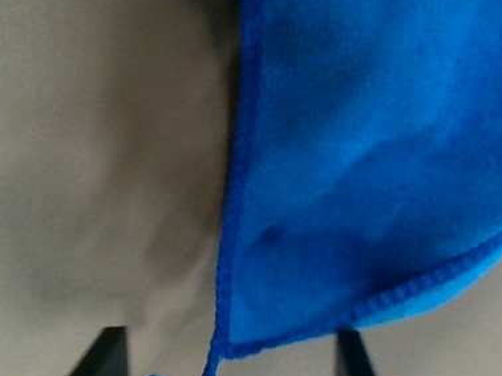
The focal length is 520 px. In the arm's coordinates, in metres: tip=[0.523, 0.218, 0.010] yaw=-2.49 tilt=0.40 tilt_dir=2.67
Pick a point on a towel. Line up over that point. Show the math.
Towel: pixel (425, 97)
Where the gripper would land: (229, 319)
Offset right in the picture ≈ 0.054 m
Offset up in the picture ≈ 0.081 m
Picture right, in the arm's axes = (cos(yaw), sin(yaw)) = (cos(-2.49), sin(-2.49)) = (-0.795, -0.606)
Picture up, in the arm's axes = (-sin(yaw), cos(yaw)) = (0.606, -0.795)
Move = offset right × picture right + offset up × picture up = 0.054 × (-0.795, -0.606) + 0.081 × (0.606, -0.795) = (0.006, -0.097) m
Target = tip + move = (0.523, 0.218) + (0.006, -0.097) = (0.529, 0.121) m
Length of the move = √(0.006² + (-0.097)²) = 0.097 m
Lined up before moving (within 0.02 m)? 0.097 ≥ 0.02, so no
